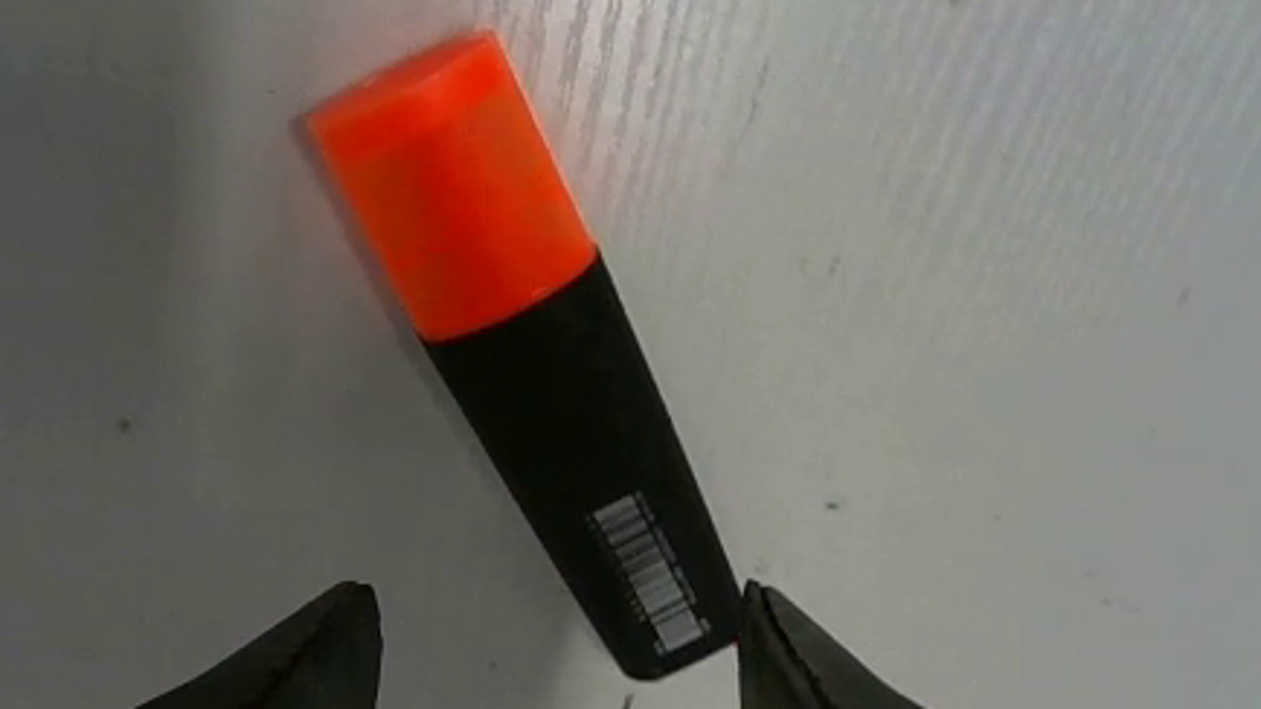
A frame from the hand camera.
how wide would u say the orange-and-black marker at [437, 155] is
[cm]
roughly 2.6 centimeters
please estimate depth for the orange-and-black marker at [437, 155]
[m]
roughly 0.139 meters
